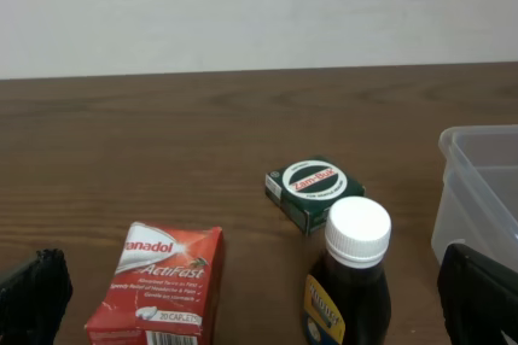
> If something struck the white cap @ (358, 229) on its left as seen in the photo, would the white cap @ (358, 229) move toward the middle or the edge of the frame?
the edge
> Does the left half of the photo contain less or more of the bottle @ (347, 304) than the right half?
less
